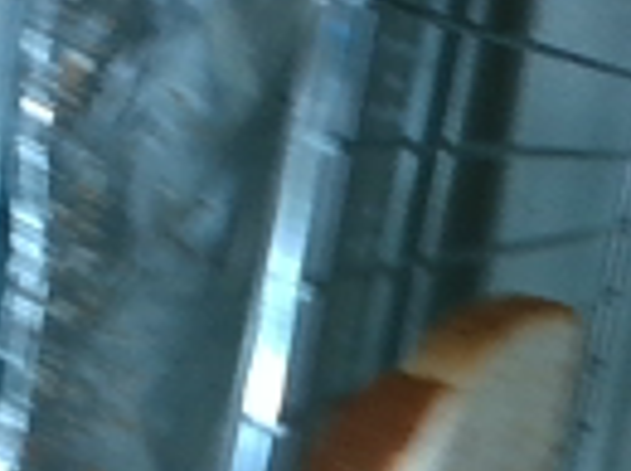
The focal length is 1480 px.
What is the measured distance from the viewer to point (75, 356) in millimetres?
264

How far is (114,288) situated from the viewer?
0.887 feet

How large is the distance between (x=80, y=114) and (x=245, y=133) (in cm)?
5.9

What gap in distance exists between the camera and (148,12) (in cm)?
25.9

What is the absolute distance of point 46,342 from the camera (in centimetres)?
25.5

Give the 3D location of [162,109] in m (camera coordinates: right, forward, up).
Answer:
(-0.028, 0.271, 0.023)

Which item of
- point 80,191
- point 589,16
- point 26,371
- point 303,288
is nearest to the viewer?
point 303,288

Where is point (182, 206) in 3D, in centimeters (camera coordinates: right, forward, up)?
(-2.6, 28.5, 0.6)

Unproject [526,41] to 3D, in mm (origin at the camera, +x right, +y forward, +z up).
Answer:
(56, 391, 51)

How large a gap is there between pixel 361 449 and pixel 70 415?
3.47 inches

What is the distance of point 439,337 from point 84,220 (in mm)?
68

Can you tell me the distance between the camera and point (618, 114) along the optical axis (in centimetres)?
38.9

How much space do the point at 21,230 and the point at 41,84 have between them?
0.02m

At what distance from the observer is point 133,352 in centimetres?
28.2

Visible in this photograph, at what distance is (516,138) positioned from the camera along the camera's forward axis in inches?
15.68

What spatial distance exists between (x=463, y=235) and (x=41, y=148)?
0.21 m

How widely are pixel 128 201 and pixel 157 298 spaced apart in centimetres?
2.5

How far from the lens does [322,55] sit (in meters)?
0.18

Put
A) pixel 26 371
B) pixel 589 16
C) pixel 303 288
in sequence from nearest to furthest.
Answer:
pixel 303 288
pixel 26 371
pixel 589 16

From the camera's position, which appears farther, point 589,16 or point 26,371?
point 589,16

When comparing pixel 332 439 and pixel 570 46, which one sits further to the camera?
pixel 570 46

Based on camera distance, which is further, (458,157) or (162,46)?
(458,157)

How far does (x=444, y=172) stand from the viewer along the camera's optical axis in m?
0.40
